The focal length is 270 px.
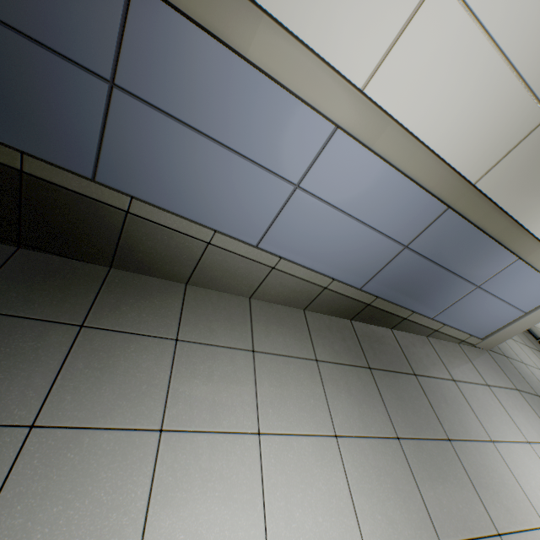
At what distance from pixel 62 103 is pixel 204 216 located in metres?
0.81

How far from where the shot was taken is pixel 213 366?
1.62 m

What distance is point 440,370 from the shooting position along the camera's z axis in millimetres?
2545

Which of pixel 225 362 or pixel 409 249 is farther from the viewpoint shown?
pixel 409 249

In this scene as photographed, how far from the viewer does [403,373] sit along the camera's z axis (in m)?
2.30

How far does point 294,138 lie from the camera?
142cm

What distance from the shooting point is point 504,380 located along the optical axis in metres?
2.91

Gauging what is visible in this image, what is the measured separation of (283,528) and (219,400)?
62 centimetres

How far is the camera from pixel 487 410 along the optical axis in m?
2.41

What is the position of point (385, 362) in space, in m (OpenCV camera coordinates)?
(0.98, 0.79, 2.30)

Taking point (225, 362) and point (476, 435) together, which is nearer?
point (225, 362)

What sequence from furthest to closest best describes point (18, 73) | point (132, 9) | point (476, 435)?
point (476, 435), point (18, 73), point (132, 9)

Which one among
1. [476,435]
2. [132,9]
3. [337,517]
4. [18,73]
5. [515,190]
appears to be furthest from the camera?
[476,435]

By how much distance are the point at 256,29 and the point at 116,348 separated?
5.36 ft

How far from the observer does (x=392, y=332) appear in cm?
268

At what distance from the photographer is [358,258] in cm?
204

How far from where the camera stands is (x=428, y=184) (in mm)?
1617

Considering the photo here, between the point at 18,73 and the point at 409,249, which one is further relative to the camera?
the point at 409,249

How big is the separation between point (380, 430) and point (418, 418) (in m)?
0.43

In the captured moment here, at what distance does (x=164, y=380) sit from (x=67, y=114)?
4.51 ft

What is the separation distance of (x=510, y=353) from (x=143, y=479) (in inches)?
179

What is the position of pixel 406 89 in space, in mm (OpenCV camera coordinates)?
(667, -882, 1321)

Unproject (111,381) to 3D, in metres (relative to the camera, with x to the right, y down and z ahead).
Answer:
(-0.79, 0.56, 1.34)
